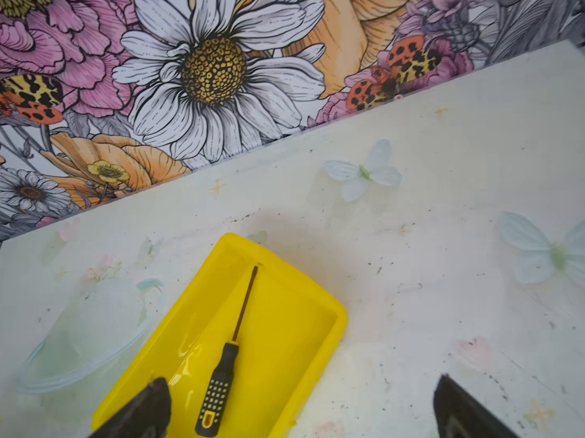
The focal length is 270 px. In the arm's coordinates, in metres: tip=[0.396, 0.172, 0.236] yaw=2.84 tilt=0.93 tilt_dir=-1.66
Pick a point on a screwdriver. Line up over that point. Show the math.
Screwdriver: at (219, 385)
Spot straight below the gripper: (362, 373)
Gap right in the picture: about -0.163 m
Gap up in the picture: about -0.013 m
Picture right, in the arm's axes = (cos(yaw), sin(yaw)) = (cos(2.84), sin(2.84)) = (-0.955, 0.297)
Picture up, in the arm's axes = (-sin(yaw), cos(yaw)) = (-0.297, -0.955)
Move = gap right * picture right + gap up * picture up = -0.163 * (-0.955, 0.297) + (-0.013) * (-0.297, -0.955) = (0.160, -0.036) m
Target = tip + move = (0.396, 0.172) + (0.160, -0.036) = (0.556, 0.136) m
Length of the move = sqrt(0.160^2 + (-0.036)^2) = 0.164 m
Lined up to begin with (within 0.02 m)? 0.164 >= 0.02, so no
